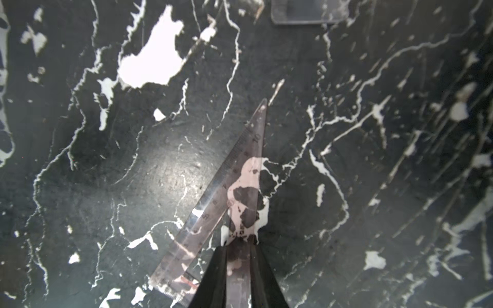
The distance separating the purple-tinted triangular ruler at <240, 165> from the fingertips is 47 millimetres.
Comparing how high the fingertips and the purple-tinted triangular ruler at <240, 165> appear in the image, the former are lower.
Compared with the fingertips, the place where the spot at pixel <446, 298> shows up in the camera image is lower.
